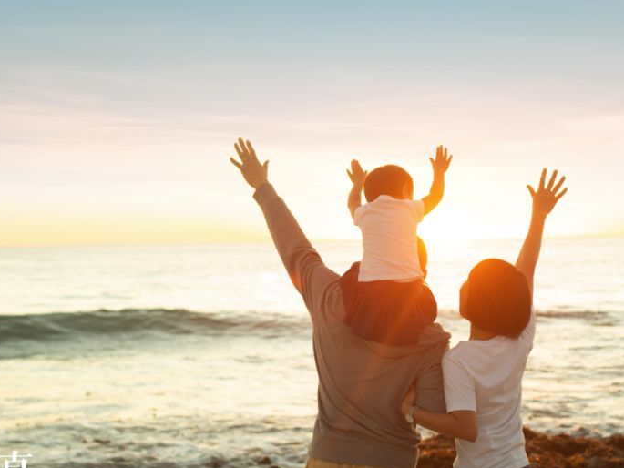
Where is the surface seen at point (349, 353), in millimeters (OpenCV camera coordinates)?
(139, 443, 2953)

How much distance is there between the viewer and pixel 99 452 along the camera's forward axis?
11021 millimetres

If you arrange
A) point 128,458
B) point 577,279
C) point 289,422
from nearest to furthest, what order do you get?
point 128,458 → point 289,422 → point 577,279

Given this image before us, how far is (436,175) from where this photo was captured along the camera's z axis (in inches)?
142

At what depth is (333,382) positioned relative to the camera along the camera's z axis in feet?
9.87

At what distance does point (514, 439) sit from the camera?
3.11 metres

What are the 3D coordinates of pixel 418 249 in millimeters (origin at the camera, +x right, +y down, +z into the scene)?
(407, 61, 3041)

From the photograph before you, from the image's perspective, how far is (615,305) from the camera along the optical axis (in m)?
38.8

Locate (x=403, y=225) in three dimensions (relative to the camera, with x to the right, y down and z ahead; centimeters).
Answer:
(33, -3, 290)

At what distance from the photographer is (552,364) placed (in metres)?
18.8

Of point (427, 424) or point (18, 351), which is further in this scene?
point (18, 351)

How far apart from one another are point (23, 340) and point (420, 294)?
26.8 metres

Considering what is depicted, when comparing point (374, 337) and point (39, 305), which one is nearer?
point (374, 337)

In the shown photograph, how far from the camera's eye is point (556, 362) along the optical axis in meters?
19.2

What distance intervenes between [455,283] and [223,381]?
44.3 m

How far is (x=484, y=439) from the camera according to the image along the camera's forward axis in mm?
3057

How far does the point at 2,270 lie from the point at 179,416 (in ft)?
224

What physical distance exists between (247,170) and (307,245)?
499 millimetres

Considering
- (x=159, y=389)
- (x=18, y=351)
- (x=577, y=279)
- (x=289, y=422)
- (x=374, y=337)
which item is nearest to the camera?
(x=374, y=337)

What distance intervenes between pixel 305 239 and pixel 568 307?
122ft

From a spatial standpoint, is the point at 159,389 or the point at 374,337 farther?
the point at 159,389

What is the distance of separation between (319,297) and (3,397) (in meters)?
14.4

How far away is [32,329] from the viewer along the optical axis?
2923cm
